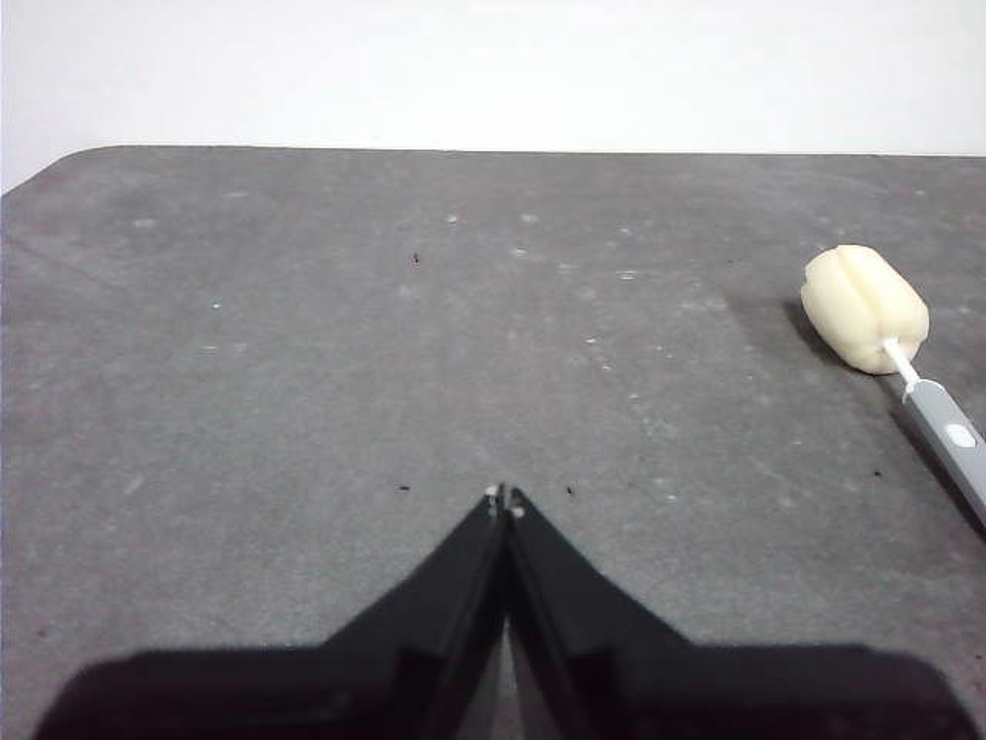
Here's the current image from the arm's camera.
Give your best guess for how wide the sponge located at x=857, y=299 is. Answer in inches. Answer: 2.1
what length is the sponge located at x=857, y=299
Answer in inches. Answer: 3.0
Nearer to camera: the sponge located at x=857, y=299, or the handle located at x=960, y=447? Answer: handle
